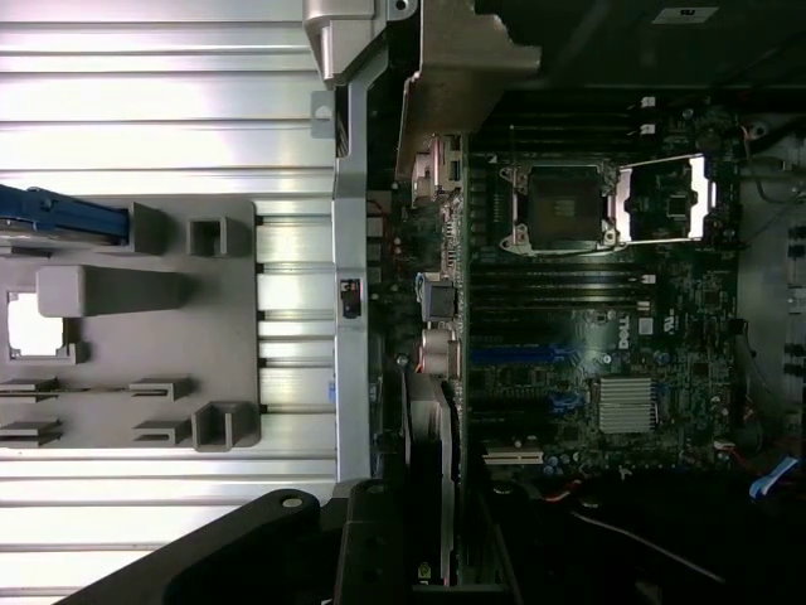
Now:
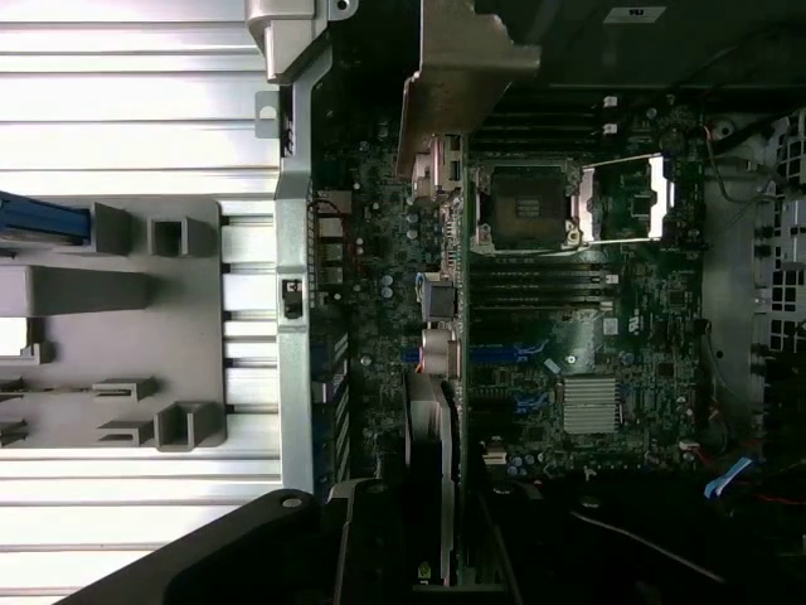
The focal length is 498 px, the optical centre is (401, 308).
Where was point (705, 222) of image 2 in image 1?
[741, 222]
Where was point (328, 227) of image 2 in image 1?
[371, 227]
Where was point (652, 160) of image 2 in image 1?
[694, 160]
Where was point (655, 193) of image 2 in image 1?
[695, 193]
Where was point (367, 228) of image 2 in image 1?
[404, 228]
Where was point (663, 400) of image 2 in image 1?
[697, 399]
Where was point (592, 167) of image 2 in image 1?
[629, 167]
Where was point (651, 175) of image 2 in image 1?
[691, 176]
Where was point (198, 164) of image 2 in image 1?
[233, 164]
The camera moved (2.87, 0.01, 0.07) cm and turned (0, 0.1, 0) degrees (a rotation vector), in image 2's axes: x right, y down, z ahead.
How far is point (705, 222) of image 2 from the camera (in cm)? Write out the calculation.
In image 1: (741, 222)
Lens distortion: small
Corrected for the turn = (741, 222) rotated by (0, -0.1, 0) degrees = (740, 222)
Parallax in x = 740 - 705 = 35 px
Pixels from centre = 740 - 401 = 339 px
Depth = (focal length · move right - pixels from centre · move ahead) / parallax = (498 · 2.87 - 339 · 0.07) / 35 = (1429.26 - 23.73) / 35 = 1405.53 / 35 = 40.2 cm
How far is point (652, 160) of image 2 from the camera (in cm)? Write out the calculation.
In image 1: (694, 160)
Lens distortion: small
Corrected for the turn = (694, 160) rotated by (0, -0.1, 0) degrees = (693, 160)
Parallax in x = 693 - 652 = 41 px
Pixels from centre = 693 - 401 = 292 px
Depth = (focal length · move right - pixels from centre · move ahead) / parallax = (498 · 2.87 - 292 · 0.07) / 41 = (1429.26 - 20.44) / 41 = 1408.82 / 41 = 34.4 cm
